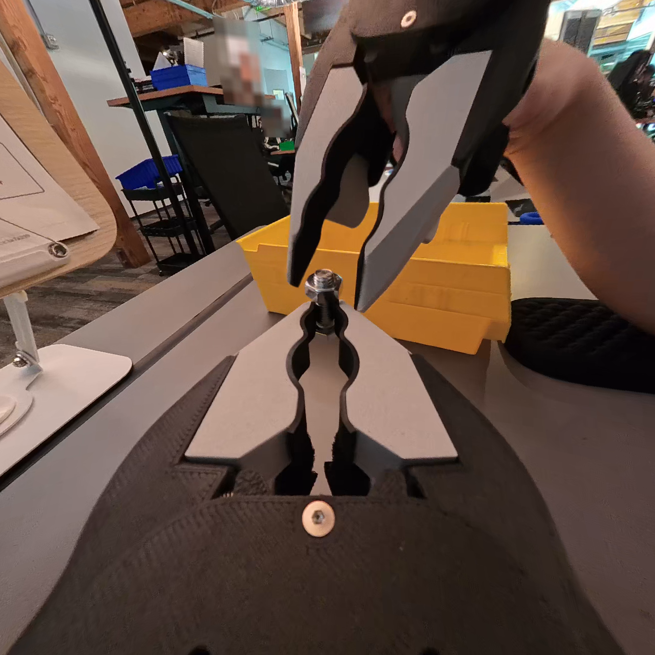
Operator: Using depth, how far is the grey table at (567, 443) from the paper sheet at (39, 212)? Reply in plain English.
Robot: The estimated distance from the paper sheet at (39, 212) to the grey table at (567, 443) is 17.5 inches.
Operator: Using depth, how far is the silver hex nut at (323, 283) from the spot at (277, 527)? Reply in plain English.
Robot: The estimated distance from the spot at (277, 527) to the silver hex nut at (323, 283) is 3.6 inches.
Operator: Using depth, how far is the yellow bin at (443, 280) from the upright bolt at (323, 315)? Reply in plain English.
Robot: The estimated distance from the upright bolt at (323, 315) to the yellow bin at (443, 280) is 6.0 inches.
Operator: Using depth, how far is the black chair at (227, 170) from the spot at (148, 208)? Reply in plain English.
Robot: The estimated distance from the spot at (148, 208) to the black chair at (227, 170) is 188.3 inches.
Operator: Using depth, how far is the spot at (257, 468) from the black textured mat at (581, 340)? Reply in plain English.
Robot: The estimated distance from the black textured mat at (581, 340) to the spot at (257, 468) is 12.7 inches.
Operator: Using depth, how far is the spot at (427, 209) from the spot at (521, 82)? Reply in plain English.
Robot: The estimated distance from the spot at (521, 82) to the spot at (427, 209) is 1.9 inches.
Operator: From the camera's viewpoint, is the spot at (427, 209) closer in than the paper sheet at (39, 212)? (Y/N)
Robot: Y.
Operator: Distance from the spot at (308, 460) to the spot at (349, 177)? Reply in plain English.
Robot: From the spot at (349, 177) to the spot at (308, 460) it is 7.5 inches.
